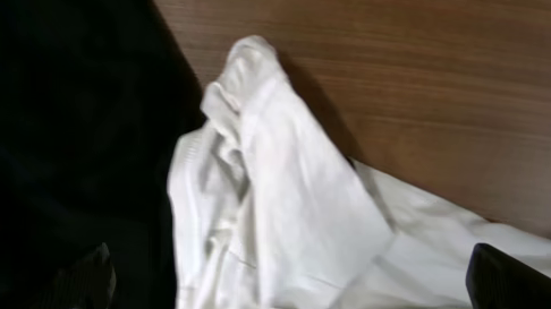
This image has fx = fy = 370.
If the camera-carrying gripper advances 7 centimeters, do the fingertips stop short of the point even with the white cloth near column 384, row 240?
Yes.
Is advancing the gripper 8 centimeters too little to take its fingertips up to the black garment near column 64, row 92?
Yes.
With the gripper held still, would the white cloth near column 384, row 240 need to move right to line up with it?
No.
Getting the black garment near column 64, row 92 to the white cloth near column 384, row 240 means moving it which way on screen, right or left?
Right.
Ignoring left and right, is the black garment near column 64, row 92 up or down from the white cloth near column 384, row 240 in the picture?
Up.
